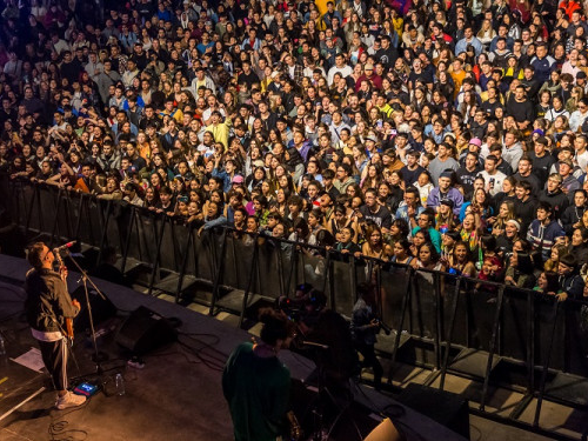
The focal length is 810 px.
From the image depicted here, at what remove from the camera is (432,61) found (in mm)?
15176

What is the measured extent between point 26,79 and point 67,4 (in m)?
3.26

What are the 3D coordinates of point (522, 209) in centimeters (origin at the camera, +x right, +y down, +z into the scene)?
(315, -15, 1111)

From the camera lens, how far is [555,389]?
9.42 metres

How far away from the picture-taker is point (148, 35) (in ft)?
64.2

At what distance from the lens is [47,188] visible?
1418 centimetres

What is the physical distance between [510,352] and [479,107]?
4.90 metres

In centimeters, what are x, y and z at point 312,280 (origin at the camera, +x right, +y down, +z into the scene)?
(25, 83, 1119)

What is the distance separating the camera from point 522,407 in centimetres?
940

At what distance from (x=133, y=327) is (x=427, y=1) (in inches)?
402

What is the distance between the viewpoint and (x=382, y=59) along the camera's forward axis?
15.8 metres

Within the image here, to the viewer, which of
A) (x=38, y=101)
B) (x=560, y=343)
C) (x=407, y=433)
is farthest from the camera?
(x=38, y=101)

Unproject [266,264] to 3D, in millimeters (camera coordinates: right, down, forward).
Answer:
(-400, 629, 11682)

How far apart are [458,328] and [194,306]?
4.31m

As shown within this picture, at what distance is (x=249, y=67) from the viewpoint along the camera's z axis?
665 inches

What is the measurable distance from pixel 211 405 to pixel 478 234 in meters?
4.50

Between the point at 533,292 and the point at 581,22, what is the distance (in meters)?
6.97

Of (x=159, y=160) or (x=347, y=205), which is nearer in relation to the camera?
(x=347, y=205)

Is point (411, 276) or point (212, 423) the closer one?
point (212, 423)

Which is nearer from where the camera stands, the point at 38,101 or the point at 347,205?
the point at 347,205

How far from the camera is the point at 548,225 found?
10579mm

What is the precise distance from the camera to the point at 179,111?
641 inches

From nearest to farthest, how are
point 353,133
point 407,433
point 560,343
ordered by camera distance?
point 407,433 < point 560,343 < point 353,133
